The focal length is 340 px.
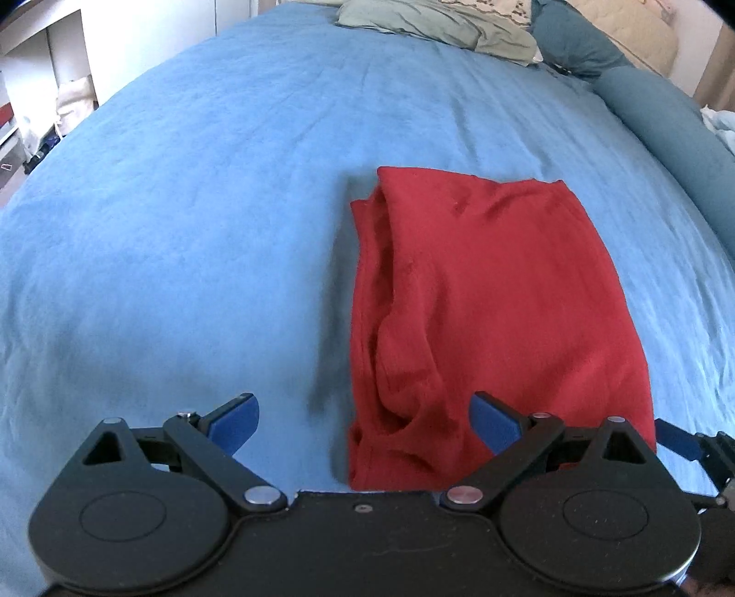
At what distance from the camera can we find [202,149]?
289 mm

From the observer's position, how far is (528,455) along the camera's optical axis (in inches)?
2.89

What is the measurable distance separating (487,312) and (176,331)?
0.190m

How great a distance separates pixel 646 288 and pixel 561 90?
74.3 centimetres

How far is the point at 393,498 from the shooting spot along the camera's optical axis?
0.202 ft

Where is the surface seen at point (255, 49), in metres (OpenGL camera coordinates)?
(-0.212, 0.531, -0.487)

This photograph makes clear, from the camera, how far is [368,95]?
0.401m

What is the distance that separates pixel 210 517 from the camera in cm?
5.1

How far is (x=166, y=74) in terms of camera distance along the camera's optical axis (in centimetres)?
39.6

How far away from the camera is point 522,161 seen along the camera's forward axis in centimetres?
36.4

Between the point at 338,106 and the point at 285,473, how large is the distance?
1.330 feet

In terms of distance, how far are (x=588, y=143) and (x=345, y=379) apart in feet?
2.035

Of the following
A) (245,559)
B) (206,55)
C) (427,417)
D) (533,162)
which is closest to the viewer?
(245,559)

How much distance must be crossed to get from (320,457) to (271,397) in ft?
0.141

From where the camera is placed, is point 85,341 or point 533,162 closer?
point 85,341

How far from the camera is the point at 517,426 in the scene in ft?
0.317

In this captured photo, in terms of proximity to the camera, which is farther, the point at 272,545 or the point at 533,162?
the point at 533,162

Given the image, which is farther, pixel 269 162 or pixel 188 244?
pixel 269 162

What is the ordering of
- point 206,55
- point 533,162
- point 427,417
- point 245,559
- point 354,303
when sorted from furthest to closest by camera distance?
point 206,55 > point 533,162 > point 354,303 > point 427,417 > point 245,559

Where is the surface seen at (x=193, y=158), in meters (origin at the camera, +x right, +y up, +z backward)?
(-0.169, 0.161, -0.280)

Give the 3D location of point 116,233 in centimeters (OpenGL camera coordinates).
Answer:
(-20.4, 7.2, -22.1)

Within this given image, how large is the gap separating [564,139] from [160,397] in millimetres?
638

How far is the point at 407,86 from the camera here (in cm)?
44.3
